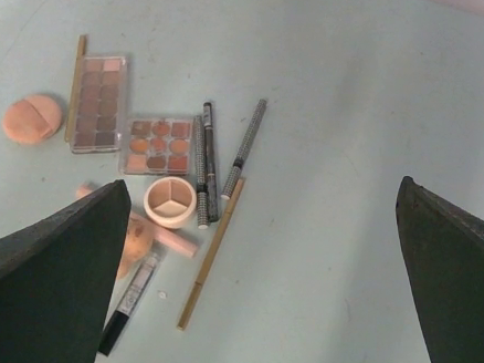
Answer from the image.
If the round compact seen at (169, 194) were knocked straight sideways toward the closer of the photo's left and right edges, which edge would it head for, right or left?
left
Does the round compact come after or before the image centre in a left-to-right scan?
before
